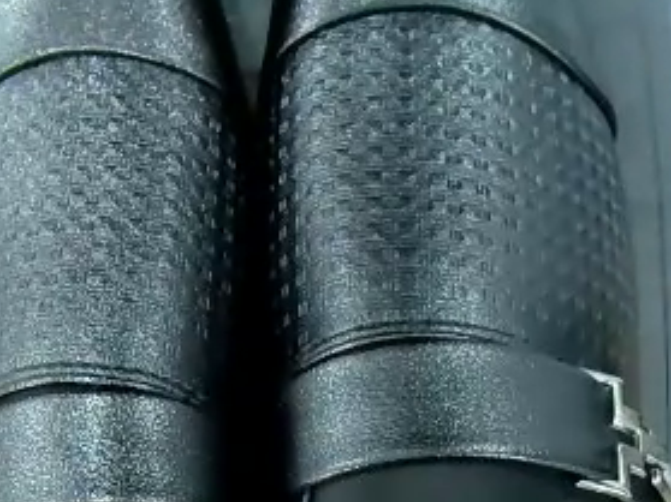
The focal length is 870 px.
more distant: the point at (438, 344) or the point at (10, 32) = The point at (10, 32)
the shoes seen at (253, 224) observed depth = 6.9 inches
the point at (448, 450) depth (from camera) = 5.1 inches
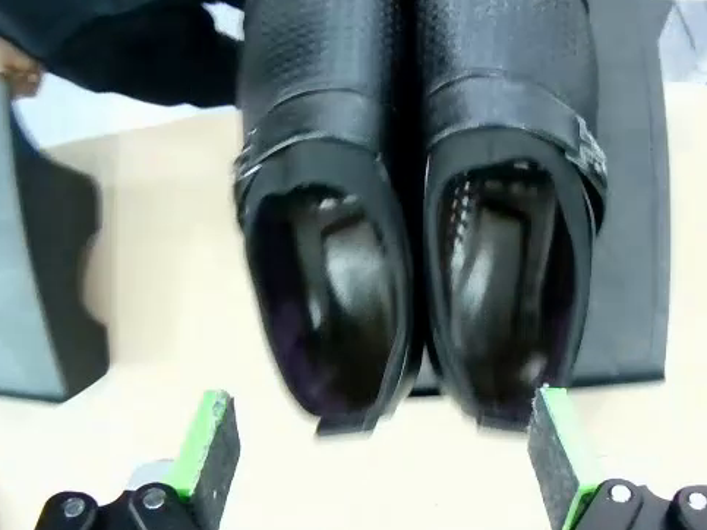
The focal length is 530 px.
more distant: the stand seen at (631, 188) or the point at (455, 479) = The point at (455, 479)
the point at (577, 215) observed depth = 7.1 inches
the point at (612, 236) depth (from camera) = 10.0 inches
